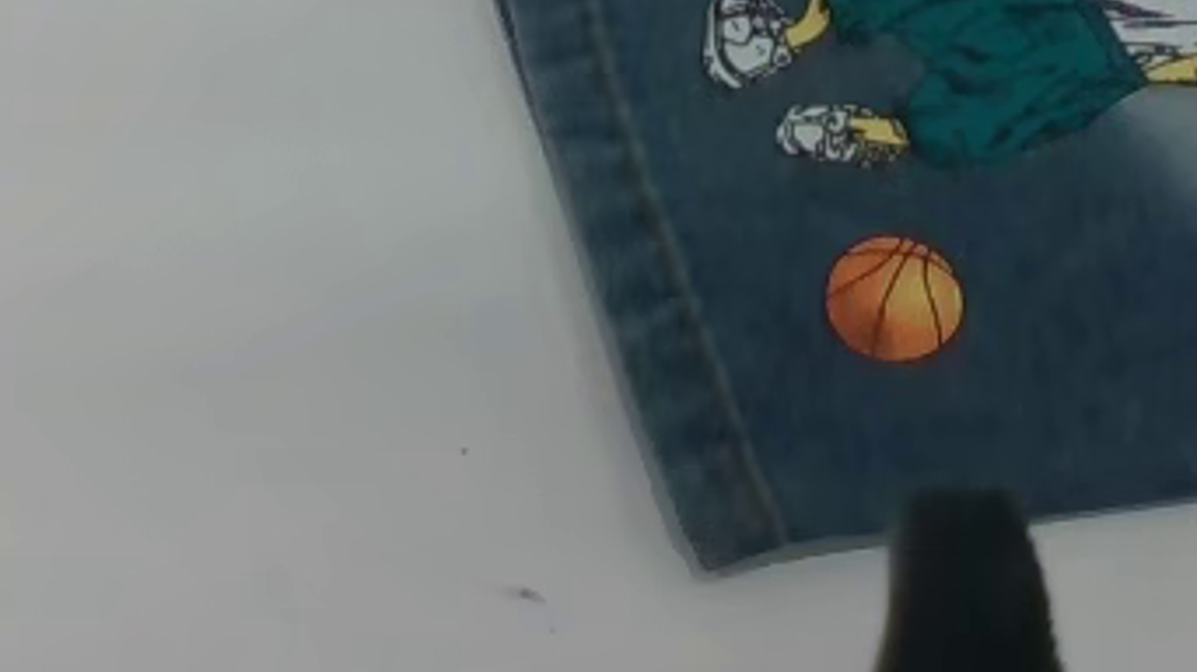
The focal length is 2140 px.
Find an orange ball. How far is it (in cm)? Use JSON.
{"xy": [890, 288], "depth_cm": 42.5}
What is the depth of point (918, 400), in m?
0.414
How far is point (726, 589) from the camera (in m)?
0.404
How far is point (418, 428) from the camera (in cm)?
42.0
